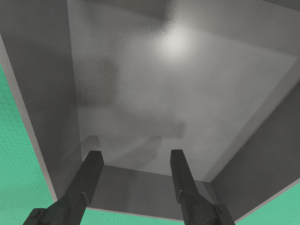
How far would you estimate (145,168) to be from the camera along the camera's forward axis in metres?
0.20

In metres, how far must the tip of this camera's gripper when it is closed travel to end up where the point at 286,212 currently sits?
0.35

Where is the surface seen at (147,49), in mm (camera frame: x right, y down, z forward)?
(-2, -52, 109)

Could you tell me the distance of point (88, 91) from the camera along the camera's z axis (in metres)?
0.13

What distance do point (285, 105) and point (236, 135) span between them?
5.2 cm

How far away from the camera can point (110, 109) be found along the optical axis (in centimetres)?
14.2

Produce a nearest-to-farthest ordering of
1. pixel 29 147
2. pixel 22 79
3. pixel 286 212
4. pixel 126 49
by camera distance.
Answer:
pixel 22 79 → pixel 126 49 → pixel 29 147 → pixel 286 212

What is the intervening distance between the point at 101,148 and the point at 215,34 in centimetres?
17.4

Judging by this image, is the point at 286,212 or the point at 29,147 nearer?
the point at 29,147

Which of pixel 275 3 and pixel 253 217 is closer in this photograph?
pixel 275 3

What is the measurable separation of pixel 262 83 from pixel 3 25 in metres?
0.18

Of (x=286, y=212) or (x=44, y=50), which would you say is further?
(x=286, y=212)

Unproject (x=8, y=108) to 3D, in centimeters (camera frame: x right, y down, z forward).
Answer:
(-16.1, -0.5, 15.0)

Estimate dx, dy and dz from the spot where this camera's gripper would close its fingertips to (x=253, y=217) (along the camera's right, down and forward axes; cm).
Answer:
(23.1, 17.9, 15.2)

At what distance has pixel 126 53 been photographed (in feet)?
0.36

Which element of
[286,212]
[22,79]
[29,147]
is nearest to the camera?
[22,79]

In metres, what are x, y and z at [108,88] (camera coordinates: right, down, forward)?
(-0.041, -0.023, 0.129)

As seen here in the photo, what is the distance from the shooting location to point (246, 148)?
0.16m

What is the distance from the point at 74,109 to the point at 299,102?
21.1 centimetres

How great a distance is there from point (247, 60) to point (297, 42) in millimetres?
35

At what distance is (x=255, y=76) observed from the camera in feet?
0.39

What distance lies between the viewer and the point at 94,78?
12.4cm

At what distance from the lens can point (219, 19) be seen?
0.315ft

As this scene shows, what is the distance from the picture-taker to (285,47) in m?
0.10

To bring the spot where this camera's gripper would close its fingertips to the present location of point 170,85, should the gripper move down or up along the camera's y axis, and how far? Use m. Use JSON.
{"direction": "up", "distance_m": 0.067}

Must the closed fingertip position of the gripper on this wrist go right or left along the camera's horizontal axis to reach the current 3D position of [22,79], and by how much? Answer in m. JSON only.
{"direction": "left", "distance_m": 0.058}
